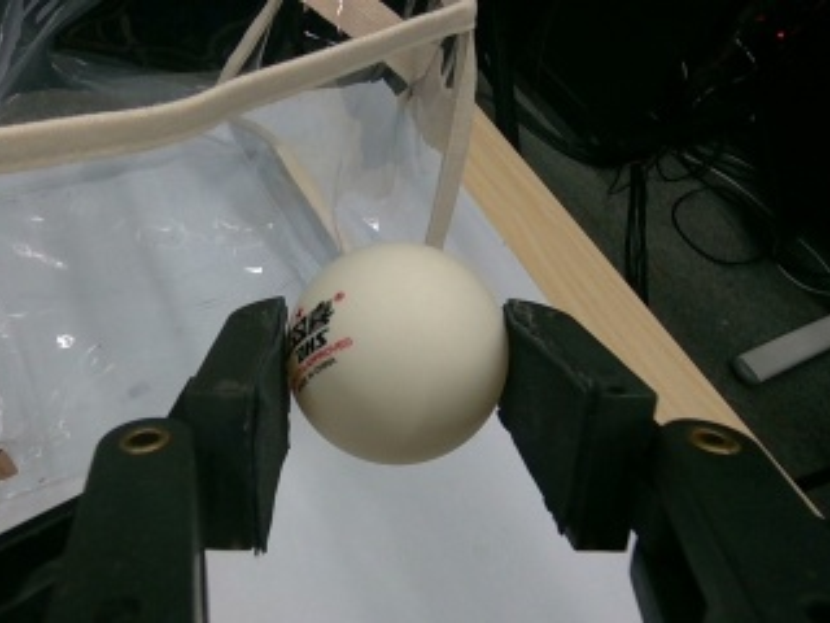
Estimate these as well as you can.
Q1. Which side of the photo is the bag at (84, 180) on, right or left?
[a] right [b] left
A1. [b] left

Q2. Which vertical edge of the picture, right or left, is furthest from the bag at (84, 180)?
[a] right [b] left
A2. [a] right

